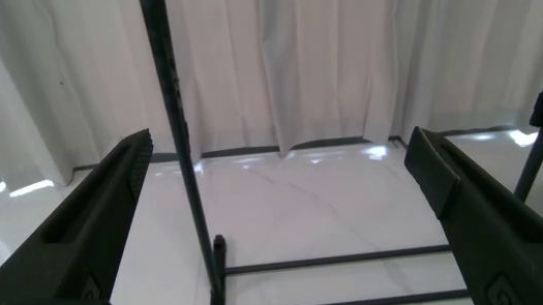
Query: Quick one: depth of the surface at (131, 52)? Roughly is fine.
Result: It's roughly 118 centimeters from the lens.
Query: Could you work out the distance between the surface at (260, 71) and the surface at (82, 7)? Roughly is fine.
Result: I get 67 centimeters.
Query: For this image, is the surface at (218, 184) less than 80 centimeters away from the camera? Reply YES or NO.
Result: NO
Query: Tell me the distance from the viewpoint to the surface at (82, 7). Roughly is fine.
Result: Maybe 112 centimeters.
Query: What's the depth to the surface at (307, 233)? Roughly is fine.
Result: Looks like 107 centimeters.
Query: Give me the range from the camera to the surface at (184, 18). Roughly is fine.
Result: It's about 117 centimeters away.
